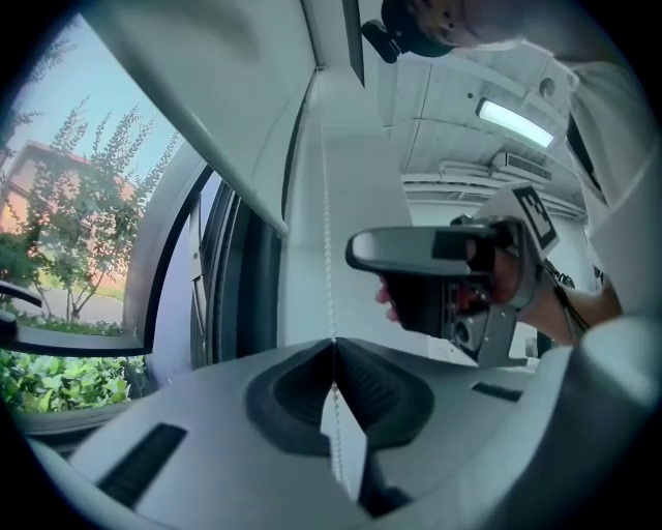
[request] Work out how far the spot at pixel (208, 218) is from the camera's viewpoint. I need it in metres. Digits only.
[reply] 0.270
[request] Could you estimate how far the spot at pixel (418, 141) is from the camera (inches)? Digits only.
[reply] 54.5
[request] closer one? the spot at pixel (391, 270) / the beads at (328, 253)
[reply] spot at pixel (391, 270)
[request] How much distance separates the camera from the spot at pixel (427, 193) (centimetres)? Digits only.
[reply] 180.6
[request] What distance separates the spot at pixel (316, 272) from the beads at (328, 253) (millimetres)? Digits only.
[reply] 37
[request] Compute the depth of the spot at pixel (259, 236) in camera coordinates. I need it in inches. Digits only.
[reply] 9.4
